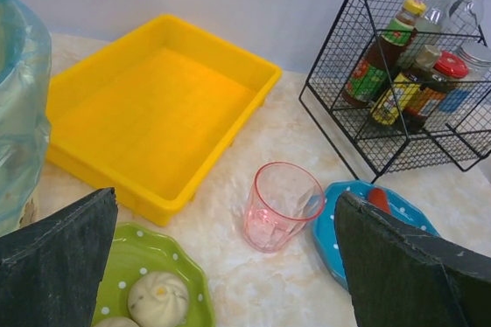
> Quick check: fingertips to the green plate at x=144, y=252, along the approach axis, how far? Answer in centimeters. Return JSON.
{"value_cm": 10.3}
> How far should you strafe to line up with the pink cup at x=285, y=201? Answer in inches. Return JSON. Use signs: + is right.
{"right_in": 3.2}
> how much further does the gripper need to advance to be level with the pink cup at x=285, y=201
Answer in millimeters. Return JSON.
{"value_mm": 177}
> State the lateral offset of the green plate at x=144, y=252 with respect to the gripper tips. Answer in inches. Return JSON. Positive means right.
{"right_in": -3.3}
